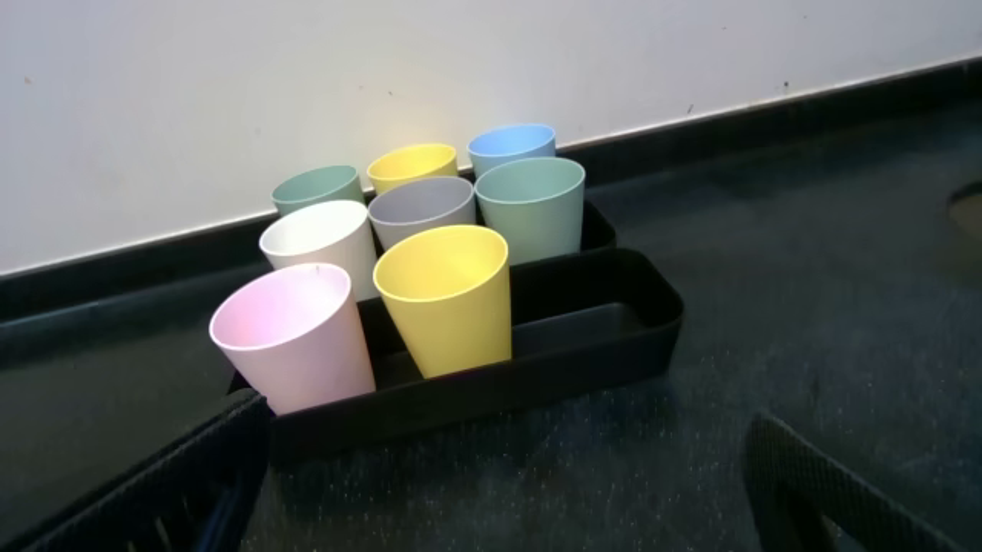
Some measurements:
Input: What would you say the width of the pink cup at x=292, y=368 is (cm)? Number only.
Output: 6.5
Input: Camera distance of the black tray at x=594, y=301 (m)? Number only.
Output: 0.344
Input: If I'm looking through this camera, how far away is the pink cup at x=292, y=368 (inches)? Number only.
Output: 9.6
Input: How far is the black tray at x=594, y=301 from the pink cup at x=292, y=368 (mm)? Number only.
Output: 200
